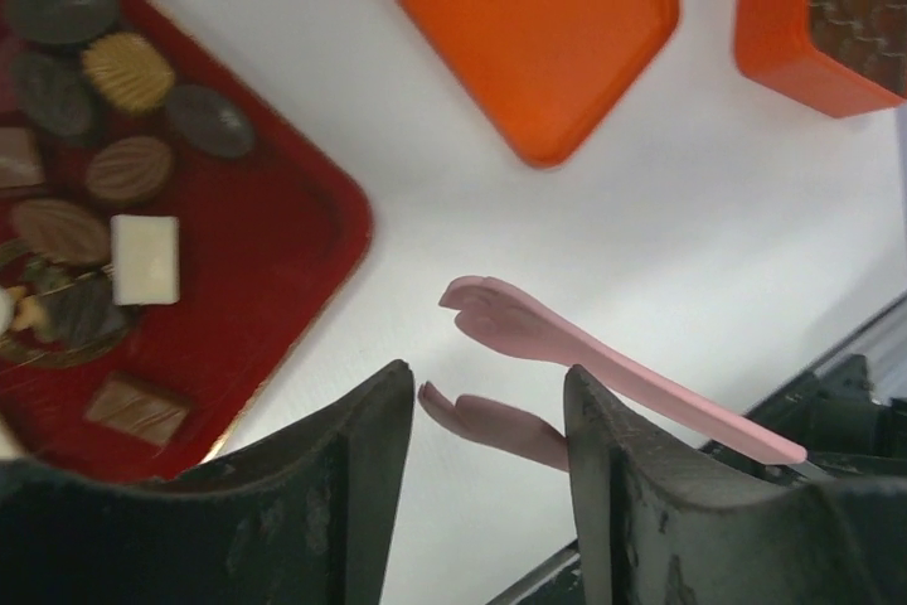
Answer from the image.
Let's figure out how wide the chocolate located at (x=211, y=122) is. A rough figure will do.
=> 1 in
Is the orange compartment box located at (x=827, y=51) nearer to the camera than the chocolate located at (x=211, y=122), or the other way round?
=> The chocolate
